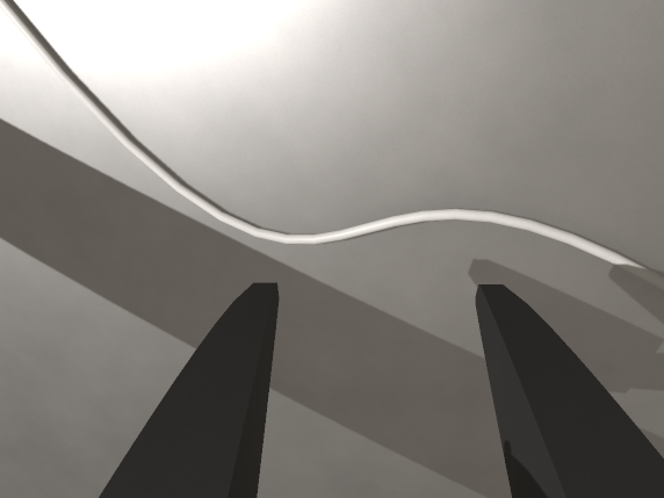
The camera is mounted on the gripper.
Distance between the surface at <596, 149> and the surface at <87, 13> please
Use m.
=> Roughly 0.238 m in a straight line.
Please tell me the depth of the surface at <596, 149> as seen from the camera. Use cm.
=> Its depth is about 21.4 cm.
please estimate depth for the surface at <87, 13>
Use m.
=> Close to 0.238 m.
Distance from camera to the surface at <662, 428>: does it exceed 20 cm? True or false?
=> true
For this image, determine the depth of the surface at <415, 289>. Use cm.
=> Approximately 26.8 cm.
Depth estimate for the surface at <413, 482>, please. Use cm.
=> 34.1 cm from the camera.
